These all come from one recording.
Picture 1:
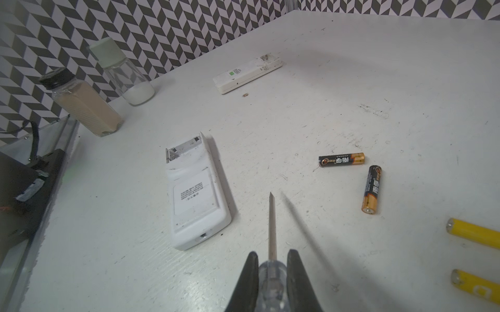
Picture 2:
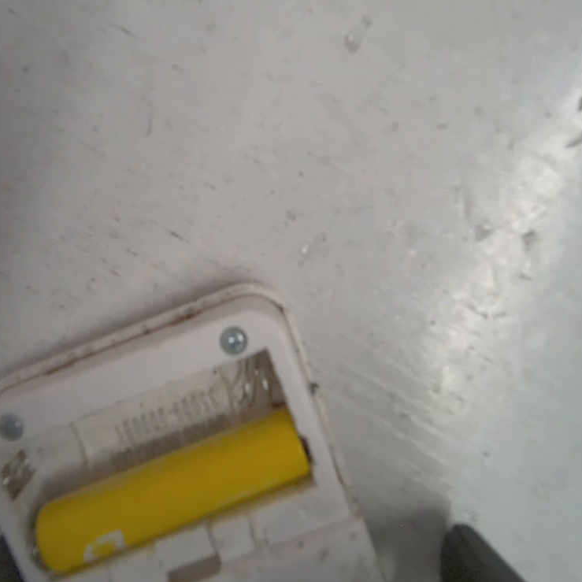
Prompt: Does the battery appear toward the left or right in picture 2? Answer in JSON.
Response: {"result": "left"}

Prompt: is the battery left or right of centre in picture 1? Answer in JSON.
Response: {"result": "right"}

